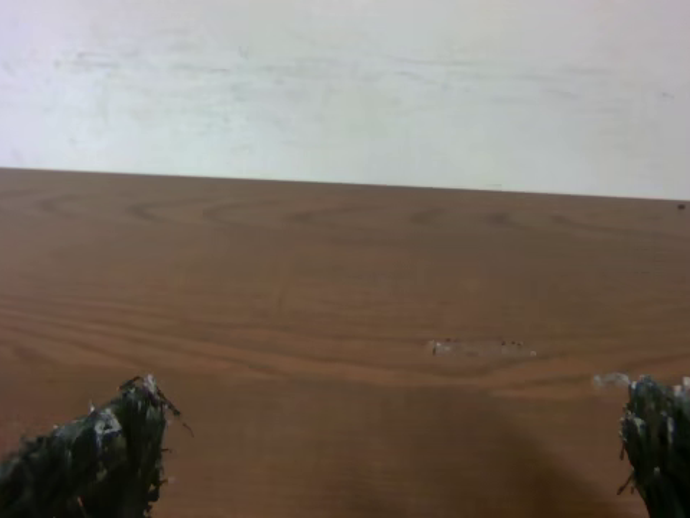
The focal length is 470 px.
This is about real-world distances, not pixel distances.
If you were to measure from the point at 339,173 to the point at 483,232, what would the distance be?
20.9cm

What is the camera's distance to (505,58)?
510 millimetres

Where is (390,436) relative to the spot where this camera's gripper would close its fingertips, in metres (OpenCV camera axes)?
(0.021, 0.075, 0.191)

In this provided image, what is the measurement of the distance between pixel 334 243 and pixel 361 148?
6.47 inches

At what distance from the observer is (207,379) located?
0.332 metres

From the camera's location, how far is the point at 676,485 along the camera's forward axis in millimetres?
77

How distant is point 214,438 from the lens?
0.291 meters

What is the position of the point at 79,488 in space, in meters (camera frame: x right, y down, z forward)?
(-0.041, 0.036, 0.076)

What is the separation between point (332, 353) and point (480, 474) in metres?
0.135

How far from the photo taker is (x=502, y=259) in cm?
45.3

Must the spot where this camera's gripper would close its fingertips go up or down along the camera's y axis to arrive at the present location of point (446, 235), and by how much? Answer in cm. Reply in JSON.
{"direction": "up", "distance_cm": 6.0}

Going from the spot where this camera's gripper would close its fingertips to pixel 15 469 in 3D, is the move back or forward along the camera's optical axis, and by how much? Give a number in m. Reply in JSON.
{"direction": "back", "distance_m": 0.030}

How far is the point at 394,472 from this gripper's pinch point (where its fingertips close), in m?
0.192

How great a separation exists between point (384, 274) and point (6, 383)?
0.967 ft

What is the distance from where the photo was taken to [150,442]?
9.5 centimetres

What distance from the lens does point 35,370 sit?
346mm

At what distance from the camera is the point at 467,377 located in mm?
323

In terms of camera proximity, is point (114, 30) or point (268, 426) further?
point (114, 30)

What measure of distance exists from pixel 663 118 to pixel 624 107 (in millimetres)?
49

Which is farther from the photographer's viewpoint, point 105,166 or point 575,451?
point 105,166

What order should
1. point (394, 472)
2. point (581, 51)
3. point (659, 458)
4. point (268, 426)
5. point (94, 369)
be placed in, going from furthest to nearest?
1. point (581, 51)
2. point (94, 369)
3. point (268, 426)
4. point (394, 472)
5. point (659, 458)

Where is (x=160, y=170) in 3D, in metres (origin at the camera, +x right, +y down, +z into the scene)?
(-0.247, -0.119, 0.648)

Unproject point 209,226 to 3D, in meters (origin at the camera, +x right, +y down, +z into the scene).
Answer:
(-0.148, -0.036, 0.526)

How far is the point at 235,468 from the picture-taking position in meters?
0.272

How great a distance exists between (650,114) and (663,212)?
4.66 inches

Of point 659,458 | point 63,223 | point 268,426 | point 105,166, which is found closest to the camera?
point 659,458

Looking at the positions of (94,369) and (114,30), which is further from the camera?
(114,30)
